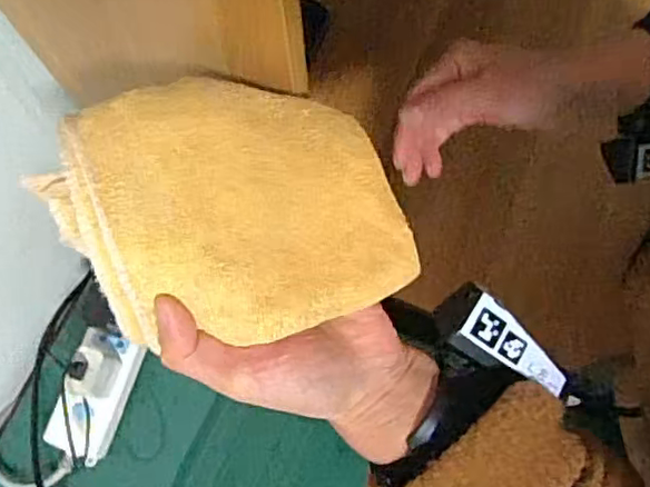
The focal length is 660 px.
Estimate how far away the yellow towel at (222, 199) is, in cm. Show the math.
Edge pixels: (67, 244), (359, 124)
Actual span: about 14.1 cm
Span in pixels = sqrt((359 - 67)^2 + (244 - 124)^2) = 316 px
Distance = focal length * actual span / span in pixels = 660 * 14.1 / 316 = 29.4 cm
